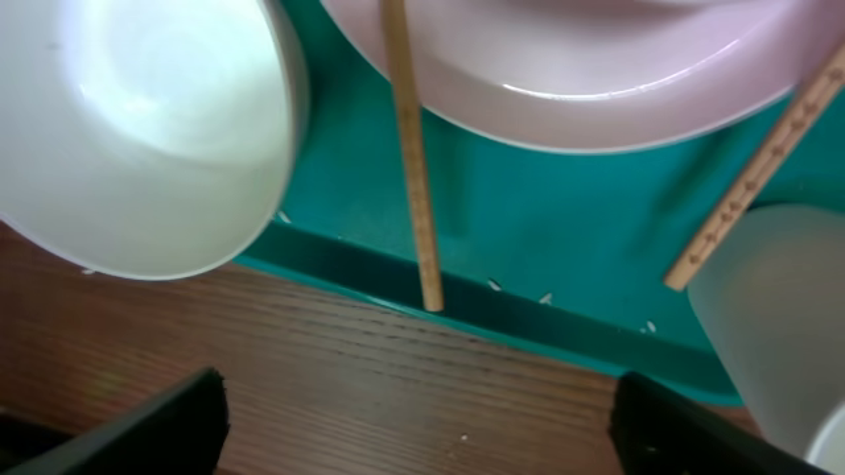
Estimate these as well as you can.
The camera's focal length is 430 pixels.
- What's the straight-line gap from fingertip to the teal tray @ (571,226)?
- The gap is 10.3 centimeters.
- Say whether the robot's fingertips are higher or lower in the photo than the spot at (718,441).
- The robot's fingertips are higher in the photo.
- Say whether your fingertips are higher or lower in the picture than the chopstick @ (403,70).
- The fingertips are lower in the picture.
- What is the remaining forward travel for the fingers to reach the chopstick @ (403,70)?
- About 6.2 centimeters along the axis.
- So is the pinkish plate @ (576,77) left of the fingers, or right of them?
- right
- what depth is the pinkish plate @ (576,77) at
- Approximately 14.2 centimeters.
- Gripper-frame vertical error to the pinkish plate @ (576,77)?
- Looks like 6.0 centimeters up.
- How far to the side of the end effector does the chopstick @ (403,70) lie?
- 0.5 centimeters to the left.
